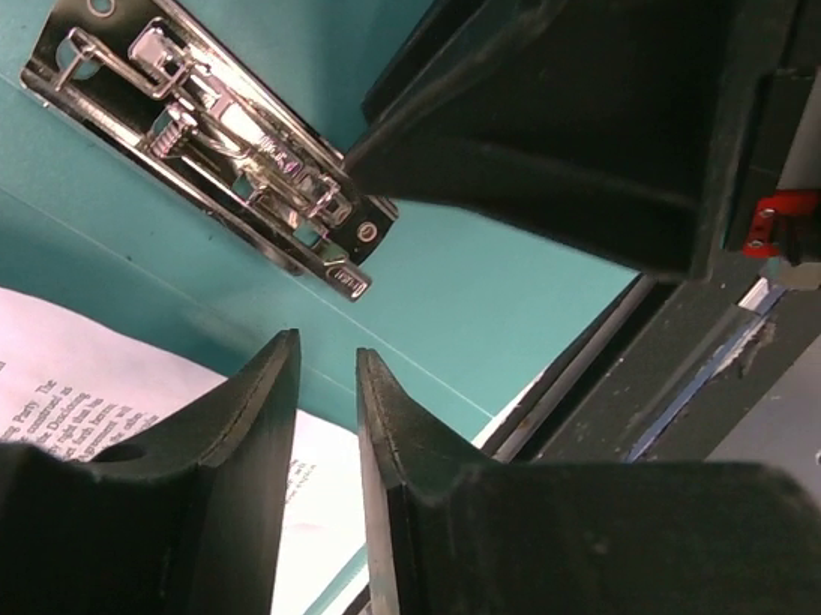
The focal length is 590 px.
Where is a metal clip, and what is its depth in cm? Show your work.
Pixel: (213, 167)
Endpoints: (55, 5), (371, 252)
Apparent size = √((371 - 55)² + (252 - 5)²) = 401 px
Physical size ≈ 9.7 cm
Depth = focal length · physical size / apparent size = 590 · 9.7 / 401 = 14.3 cm
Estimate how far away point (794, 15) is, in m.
0.062
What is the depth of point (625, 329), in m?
0.253
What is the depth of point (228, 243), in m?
0.156
